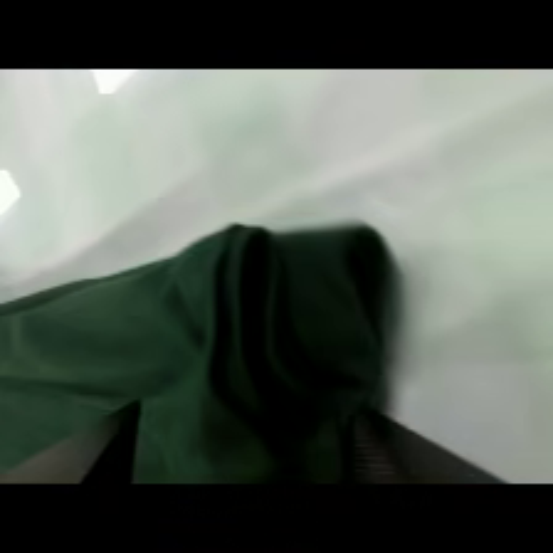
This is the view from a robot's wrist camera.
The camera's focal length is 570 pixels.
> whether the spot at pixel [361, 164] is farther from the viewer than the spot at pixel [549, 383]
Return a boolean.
True
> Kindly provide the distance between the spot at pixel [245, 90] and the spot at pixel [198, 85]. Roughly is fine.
I'd say 2 cm.
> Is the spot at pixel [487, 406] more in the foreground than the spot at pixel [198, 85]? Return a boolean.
True
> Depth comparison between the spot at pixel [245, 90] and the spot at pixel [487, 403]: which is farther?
The spot at pixel [245, 90].
